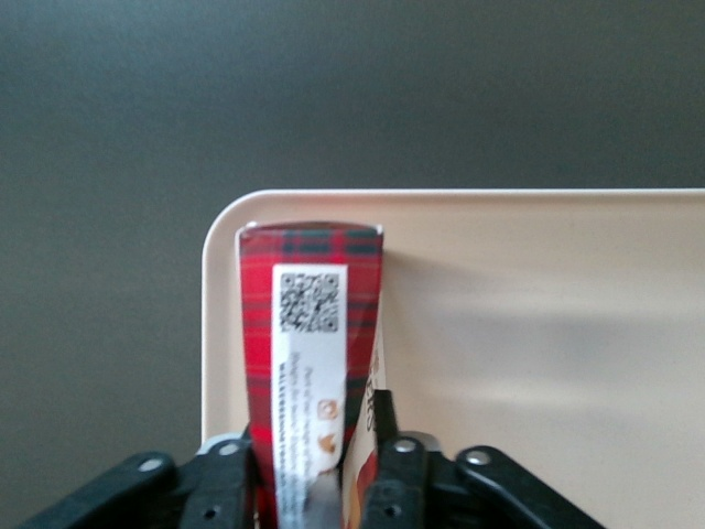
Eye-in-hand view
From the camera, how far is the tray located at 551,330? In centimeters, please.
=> 21.3 centimeters
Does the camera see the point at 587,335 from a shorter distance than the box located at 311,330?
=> no
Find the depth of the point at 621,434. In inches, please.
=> 8.3 inches
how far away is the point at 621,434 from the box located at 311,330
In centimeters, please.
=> 18.6 centimeters
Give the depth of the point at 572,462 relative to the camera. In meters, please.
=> 0.211 meters
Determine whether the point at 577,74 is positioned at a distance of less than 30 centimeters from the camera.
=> yes
